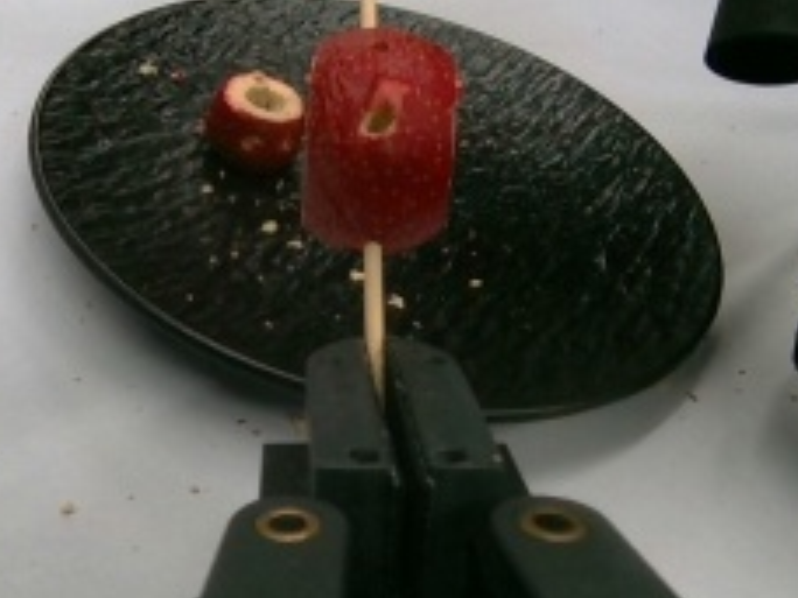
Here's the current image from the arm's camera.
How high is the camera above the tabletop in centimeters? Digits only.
14.5
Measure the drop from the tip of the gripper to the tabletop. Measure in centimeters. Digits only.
5.9
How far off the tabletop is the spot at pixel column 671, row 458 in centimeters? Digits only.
0.0
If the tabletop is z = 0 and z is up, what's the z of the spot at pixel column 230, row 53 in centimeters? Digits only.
1.6
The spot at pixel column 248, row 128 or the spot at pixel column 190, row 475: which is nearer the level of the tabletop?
spot at pixel column 190, row 475
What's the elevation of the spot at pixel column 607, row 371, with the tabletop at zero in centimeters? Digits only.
2.0
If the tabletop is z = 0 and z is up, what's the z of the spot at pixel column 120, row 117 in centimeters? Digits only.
1.6
